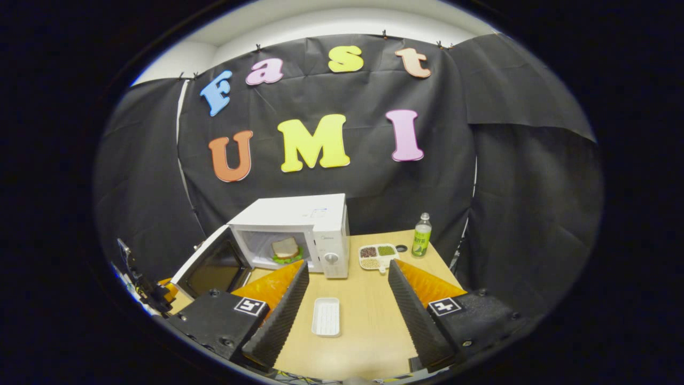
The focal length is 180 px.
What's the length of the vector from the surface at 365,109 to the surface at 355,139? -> 18.9cm
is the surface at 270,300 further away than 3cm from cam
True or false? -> true
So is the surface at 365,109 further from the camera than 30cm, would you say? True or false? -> true
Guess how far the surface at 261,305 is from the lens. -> 6.6cm
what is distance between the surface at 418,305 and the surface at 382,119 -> 86.8cm
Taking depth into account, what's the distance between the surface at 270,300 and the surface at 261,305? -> 1.5cm
